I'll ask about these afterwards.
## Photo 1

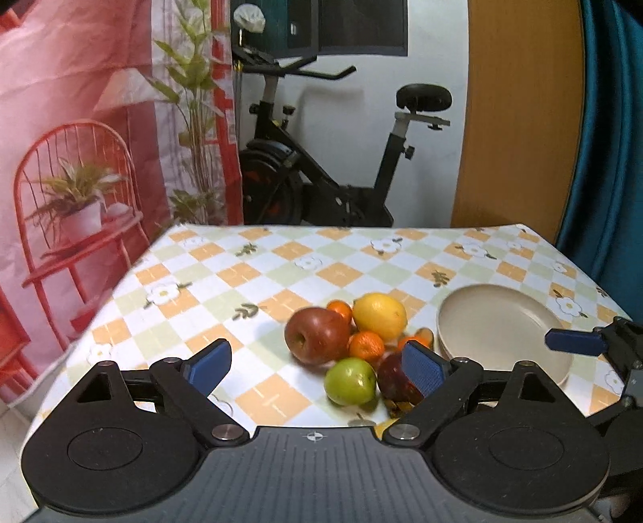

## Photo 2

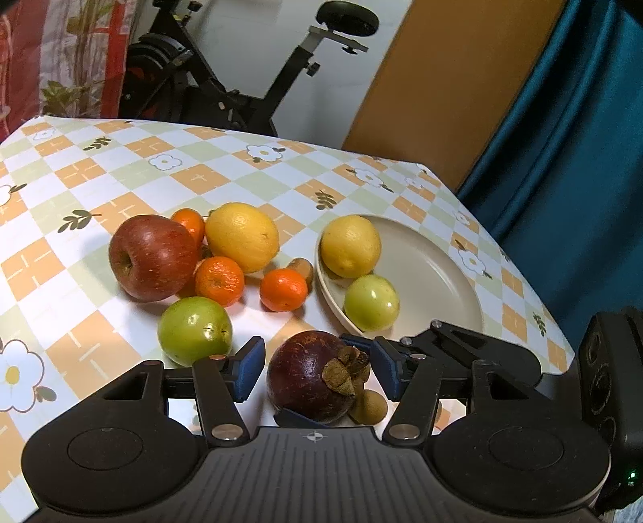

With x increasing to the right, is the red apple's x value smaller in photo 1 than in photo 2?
no
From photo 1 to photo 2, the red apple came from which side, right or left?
right
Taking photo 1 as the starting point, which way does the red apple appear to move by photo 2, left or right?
left
